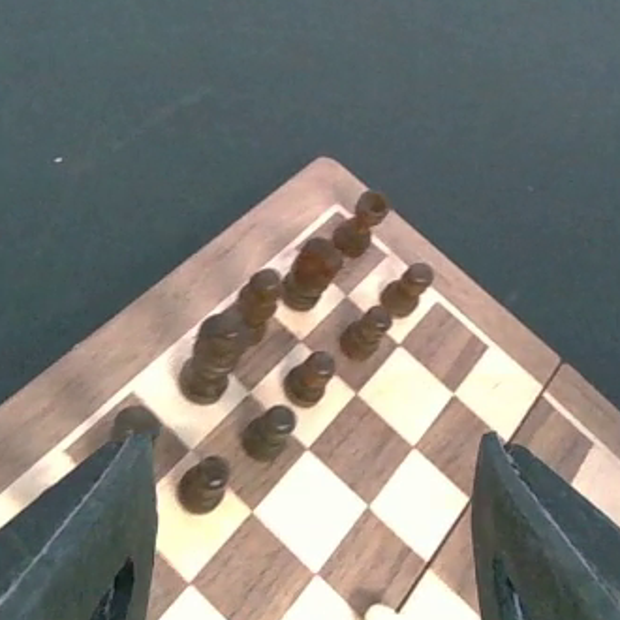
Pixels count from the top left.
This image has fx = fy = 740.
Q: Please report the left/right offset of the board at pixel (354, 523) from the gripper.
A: right 1.2 cm
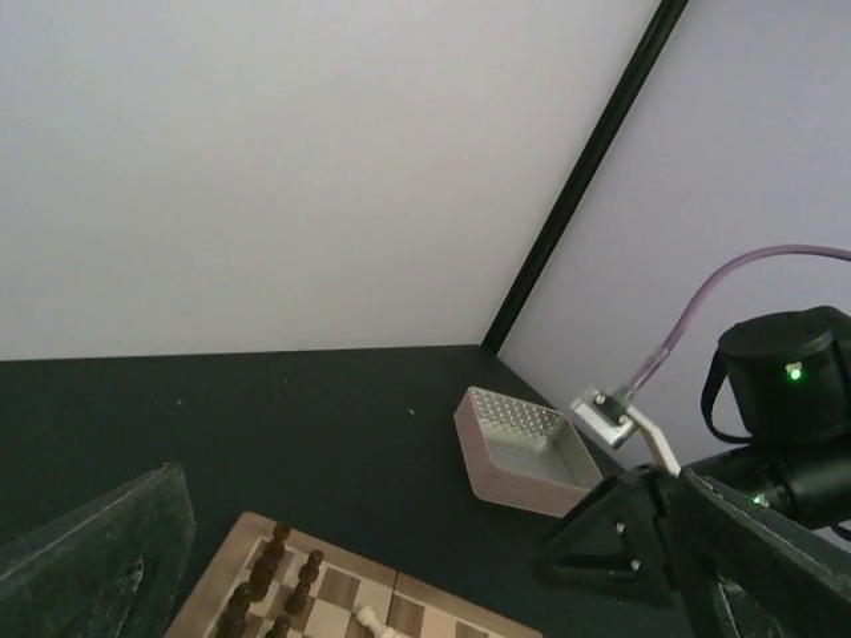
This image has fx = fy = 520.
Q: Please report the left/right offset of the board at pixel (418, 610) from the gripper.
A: left 1.2 cm
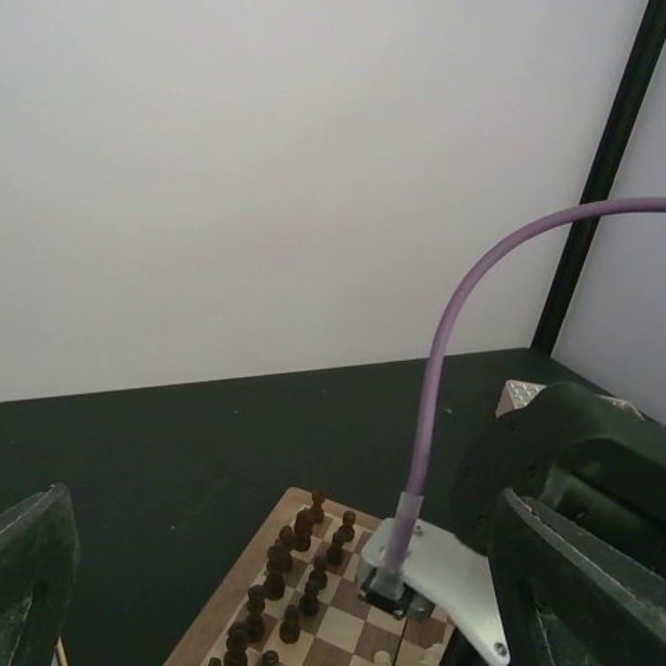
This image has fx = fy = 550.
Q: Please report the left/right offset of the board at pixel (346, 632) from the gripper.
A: right 4.5 cm
